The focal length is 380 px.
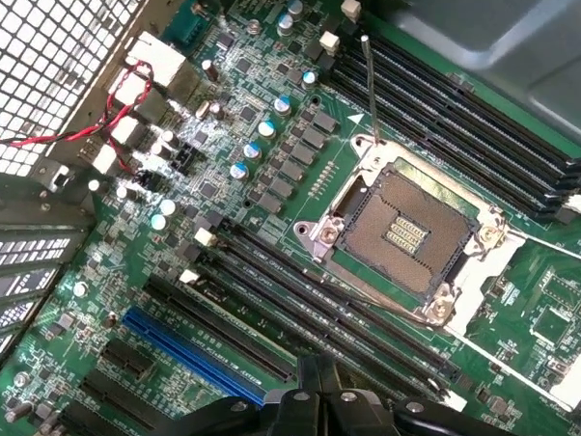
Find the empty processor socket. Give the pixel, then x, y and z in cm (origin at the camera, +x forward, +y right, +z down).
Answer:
[400,231], at (20.3, 5.8, 0.7)

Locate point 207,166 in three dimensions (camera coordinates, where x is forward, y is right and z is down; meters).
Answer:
(0.206, -0.045, -0.028)

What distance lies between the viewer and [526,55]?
6.82 inches

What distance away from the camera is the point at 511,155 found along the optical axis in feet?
0.653

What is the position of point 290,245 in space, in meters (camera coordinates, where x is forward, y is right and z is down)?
(0.204, 0.000, 0.015)

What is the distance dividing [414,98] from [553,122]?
0.242 feet

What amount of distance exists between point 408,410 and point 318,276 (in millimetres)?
108

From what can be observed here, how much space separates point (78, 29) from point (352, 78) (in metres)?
0.129

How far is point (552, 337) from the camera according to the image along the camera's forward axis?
0.201m

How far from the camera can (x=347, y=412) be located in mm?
96

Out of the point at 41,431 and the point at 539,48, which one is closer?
the point at 539,48

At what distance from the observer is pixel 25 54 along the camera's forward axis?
0.434 feet

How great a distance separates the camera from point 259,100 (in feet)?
0.677

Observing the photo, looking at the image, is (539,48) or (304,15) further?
(304,15)

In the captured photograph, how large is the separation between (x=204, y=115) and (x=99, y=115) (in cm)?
5.1

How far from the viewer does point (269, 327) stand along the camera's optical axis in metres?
0.201

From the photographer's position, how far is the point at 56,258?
19.1 cm
